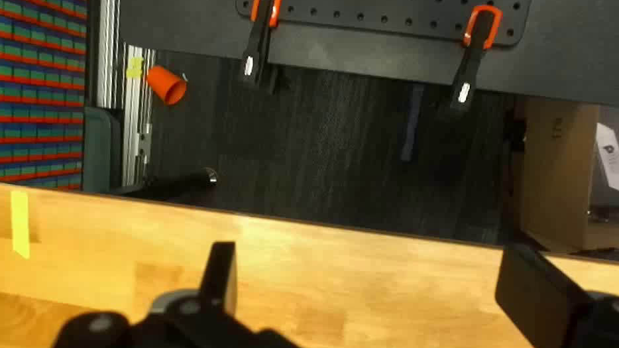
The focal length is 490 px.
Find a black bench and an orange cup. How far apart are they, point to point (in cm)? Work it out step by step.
Black bench: at (606, 57), depth ≈ 47.5 cm
Orange cup: at (168, 88), depth ≈ 128.9 cm
Difference across the image ≈ 65.0 cm
Depth difference = 128.9 − 47.5 = 81.4 cm
Straight-line distance = √(difference across the image² + depth difference²) = √(65.0² + 81.4²) = 104.2 cm
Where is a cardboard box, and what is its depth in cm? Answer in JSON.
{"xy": [558, 163], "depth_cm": 82.7}
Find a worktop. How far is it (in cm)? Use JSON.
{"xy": [360, 283], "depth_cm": 56.4}
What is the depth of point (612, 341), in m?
0.095
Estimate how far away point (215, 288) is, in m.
0.125
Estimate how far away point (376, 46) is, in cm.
52.3
